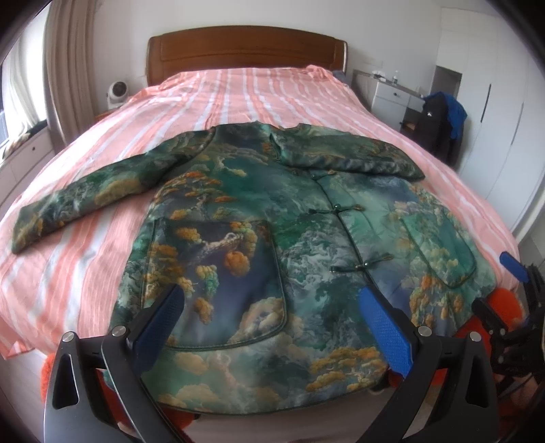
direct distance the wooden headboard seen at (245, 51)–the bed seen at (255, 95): 773 millimetres
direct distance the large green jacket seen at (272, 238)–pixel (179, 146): 310 millimetres
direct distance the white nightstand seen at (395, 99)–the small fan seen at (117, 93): 2521 millimetres
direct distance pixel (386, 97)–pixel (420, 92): 1018 millimetres
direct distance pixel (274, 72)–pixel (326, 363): 1753 millimetres
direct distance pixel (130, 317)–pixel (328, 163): 369 millimetres
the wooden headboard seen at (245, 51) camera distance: 1278 millimetres
